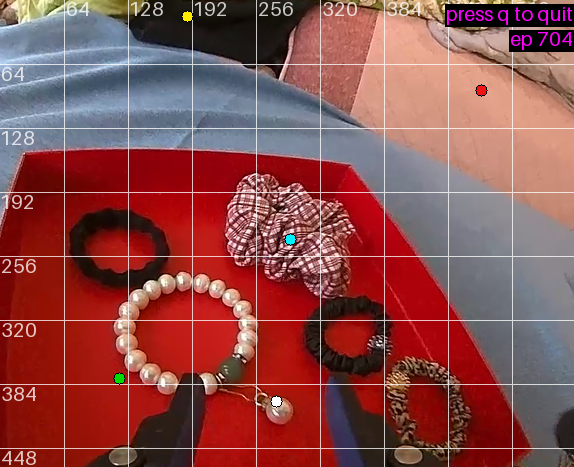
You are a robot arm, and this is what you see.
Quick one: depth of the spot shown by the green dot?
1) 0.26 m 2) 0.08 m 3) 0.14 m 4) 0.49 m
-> 3
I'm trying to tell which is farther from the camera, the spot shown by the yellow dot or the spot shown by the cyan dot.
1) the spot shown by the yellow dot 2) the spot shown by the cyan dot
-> 1
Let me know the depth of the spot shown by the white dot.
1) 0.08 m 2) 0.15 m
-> 2
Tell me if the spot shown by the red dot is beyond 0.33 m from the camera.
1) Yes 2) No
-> 1
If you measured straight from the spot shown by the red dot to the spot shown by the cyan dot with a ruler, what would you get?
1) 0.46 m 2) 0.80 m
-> 1
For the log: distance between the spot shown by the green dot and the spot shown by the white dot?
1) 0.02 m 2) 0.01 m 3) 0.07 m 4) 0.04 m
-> 3
